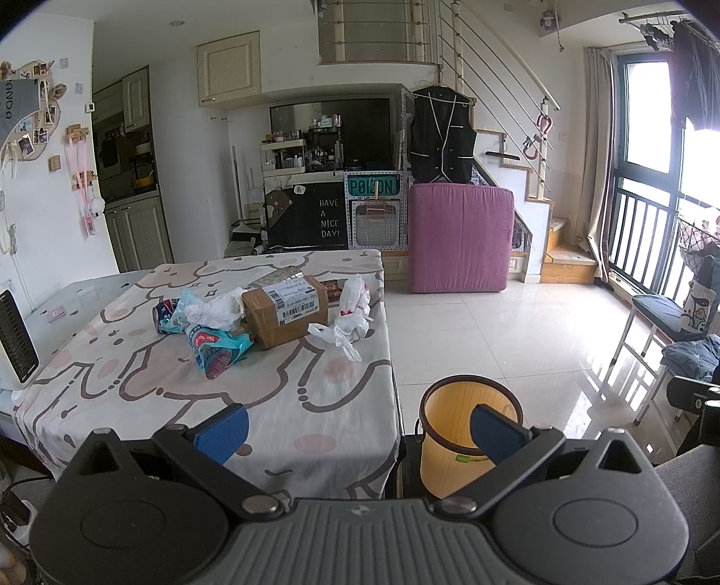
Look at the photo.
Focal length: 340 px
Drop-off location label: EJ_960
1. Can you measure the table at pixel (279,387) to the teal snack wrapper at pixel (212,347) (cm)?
11.9 cm
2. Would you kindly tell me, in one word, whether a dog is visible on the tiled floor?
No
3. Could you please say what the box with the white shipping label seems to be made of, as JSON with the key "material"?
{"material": "cardboard"}
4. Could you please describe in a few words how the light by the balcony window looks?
Very bright, nearly washed out
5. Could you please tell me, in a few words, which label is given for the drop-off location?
EJ_960
